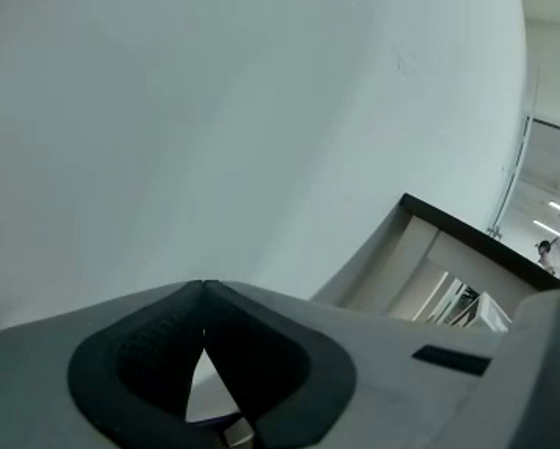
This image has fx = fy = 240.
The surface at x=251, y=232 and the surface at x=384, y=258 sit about 332 millimetres from each other.
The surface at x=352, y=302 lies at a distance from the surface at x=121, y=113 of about 516 millimetres.
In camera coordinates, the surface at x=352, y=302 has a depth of 505 millimetres.
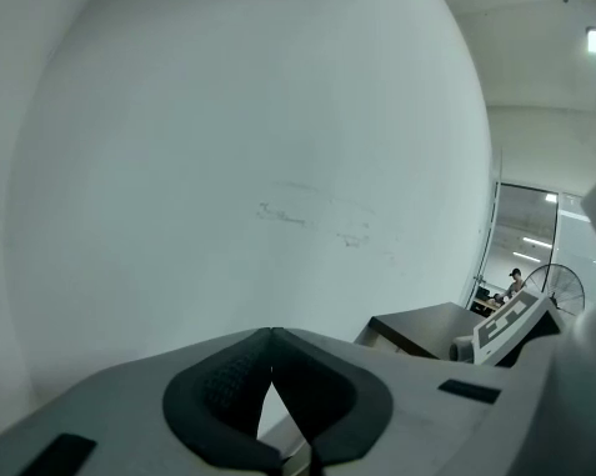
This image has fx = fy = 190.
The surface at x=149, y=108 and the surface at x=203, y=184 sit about 83 millimetres from each other.
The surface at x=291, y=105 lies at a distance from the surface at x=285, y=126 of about 26 millimetres.
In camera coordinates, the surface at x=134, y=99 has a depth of 98 millimetres.
